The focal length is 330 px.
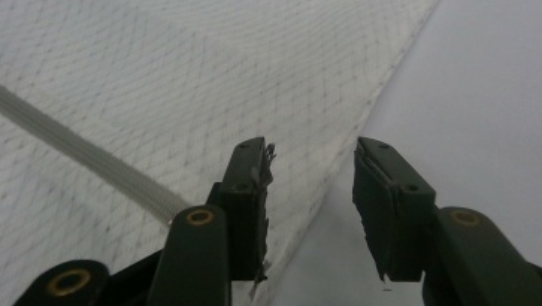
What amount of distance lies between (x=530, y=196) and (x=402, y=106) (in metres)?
0.060

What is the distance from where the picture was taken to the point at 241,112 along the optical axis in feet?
0.455

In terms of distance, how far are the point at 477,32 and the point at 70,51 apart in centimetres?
20.8

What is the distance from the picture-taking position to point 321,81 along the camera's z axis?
15.0cm

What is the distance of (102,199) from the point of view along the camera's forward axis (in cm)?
11.3

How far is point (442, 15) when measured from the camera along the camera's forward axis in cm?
16.7

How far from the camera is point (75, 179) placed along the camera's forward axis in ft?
0.391

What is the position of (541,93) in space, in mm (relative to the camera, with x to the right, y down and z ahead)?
(121, -27, 139)

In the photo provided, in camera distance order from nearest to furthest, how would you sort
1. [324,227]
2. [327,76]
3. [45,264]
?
[45,264]
[324,227]
[327,76]

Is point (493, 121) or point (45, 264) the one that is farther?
point (493, 121)

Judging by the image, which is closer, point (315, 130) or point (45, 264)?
point (45, 264)

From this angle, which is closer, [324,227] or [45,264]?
[45,264]

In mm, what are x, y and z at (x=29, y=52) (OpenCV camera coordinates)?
(-122, -51, 166)

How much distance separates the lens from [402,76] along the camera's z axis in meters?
0.150

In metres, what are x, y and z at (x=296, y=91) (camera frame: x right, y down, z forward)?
(0.012, -0.028, 0.148)

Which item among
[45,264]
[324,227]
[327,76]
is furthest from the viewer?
[327,76]

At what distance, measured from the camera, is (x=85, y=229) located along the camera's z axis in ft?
0.350

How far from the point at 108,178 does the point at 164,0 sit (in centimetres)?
11.4

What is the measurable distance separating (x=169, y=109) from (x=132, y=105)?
0.70 inches

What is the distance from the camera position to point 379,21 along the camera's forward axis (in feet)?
0.546

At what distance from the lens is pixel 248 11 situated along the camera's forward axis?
0.181m

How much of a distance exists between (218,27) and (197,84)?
3.9 centimetres

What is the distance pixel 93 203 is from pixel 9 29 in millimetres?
126
